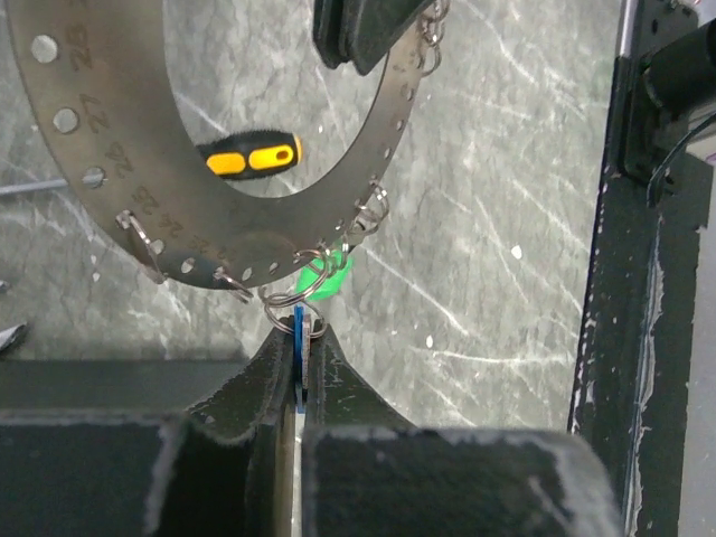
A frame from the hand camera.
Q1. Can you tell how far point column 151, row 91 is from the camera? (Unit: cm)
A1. roughly 9.5 centimeters

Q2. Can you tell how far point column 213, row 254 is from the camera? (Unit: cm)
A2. roughly 12.0 centimeters

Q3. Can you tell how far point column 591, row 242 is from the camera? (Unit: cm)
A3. roughly 42.2 centimeters

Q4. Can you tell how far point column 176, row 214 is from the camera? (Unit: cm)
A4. roughly 10.8 centimeters

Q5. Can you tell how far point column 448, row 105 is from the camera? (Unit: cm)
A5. roughly 38.8 centimeters

